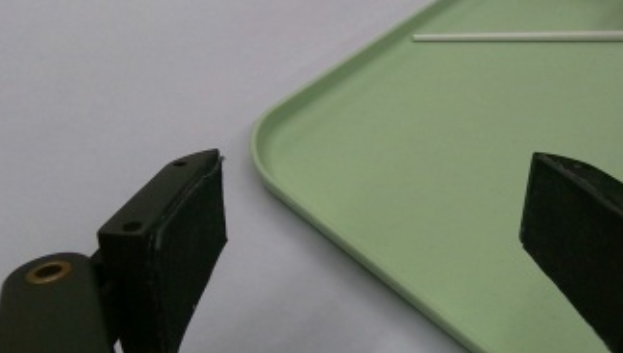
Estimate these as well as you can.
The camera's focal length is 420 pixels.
the spot at x=392, y=199 camera distance (metres)	0.20
the spot at x=10, y=91 camera distance (metres)	0.23
the spot at x=213, y=26 camera distance (metres)	0.28
the spot at x=97, y=280 camera distance (metres)	0.07
